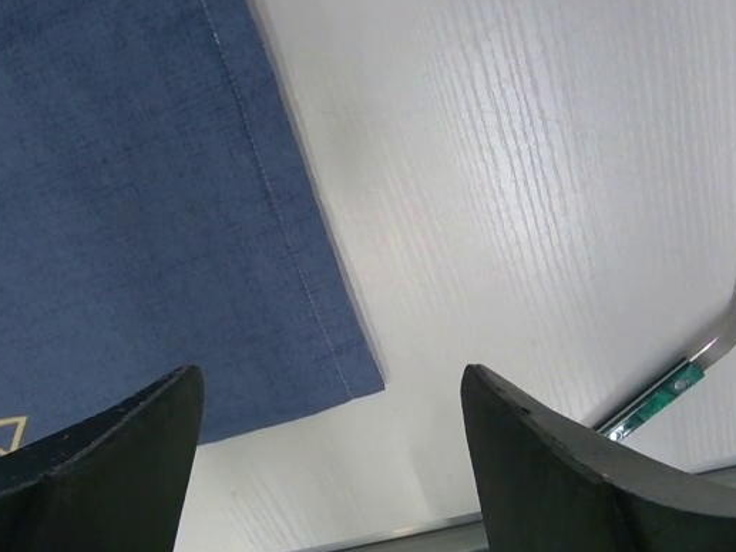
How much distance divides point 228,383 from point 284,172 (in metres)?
0.126

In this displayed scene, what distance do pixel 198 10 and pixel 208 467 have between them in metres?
0.257

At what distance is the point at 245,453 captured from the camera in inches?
13.25

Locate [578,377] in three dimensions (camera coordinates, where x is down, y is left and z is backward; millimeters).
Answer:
(57, -117, -312)

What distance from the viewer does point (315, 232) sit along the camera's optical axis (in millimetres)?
278

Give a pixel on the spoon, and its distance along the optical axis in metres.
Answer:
[708,349], 0.298 metres

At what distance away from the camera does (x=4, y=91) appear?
25.3cm

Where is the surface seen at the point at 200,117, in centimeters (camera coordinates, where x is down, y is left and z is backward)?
(-7.3, 7.8, -25.7)

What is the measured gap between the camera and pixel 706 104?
0.840ft

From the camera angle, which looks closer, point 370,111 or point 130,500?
point 130,500

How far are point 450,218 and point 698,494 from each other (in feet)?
0.708

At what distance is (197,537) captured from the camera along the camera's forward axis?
0.366 metres

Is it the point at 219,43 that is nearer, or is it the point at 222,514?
the point at 219,43

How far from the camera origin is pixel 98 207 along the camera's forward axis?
0.900 feet

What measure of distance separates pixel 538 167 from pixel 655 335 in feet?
0.379

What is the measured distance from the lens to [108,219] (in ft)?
0.908

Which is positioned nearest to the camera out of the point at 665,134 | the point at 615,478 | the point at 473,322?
the point at 615,478

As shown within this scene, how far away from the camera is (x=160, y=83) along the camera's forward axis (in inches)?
9.91
